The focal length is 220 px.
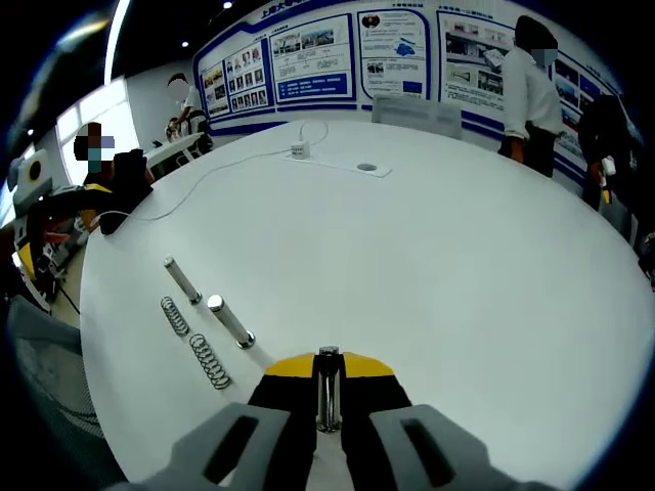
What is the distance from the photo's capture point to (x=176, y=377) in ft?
0.42

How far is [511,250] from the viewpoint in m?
0.22

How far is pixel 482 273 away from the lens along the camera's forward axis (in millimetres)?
195

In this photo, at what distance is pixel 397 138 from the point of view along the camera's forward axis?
61.9 centimetres

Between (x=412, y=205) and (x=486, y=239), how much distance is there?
12.1 centimetres

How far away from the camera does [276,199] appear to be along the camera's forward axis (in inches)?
13.02

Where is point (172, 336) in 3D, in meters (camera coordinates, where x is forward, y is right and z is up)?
(0.160, -0.157, -0.082)

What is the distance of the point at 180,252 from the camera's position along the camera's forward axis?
253 mm

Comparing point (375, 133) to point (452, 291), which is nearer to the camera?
point (452, 291)

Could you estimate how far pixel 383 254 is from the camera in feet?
0.74

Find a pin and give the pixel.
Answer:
[328, 393]

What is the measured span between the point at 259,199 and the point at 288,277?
18.5 cm

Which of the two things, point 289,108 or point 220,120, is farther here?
point 220,120

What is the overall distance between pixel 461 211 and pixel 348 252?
0.20m

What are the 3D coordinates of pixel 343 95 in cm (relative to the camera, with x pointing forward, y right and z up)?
(184.4, 13.0, 167.2)

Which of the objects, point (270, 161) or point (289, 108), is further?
point (289, 108)

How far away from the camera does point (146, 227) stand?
32.2 cm

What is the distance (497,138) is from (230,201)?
207.1 centimetres
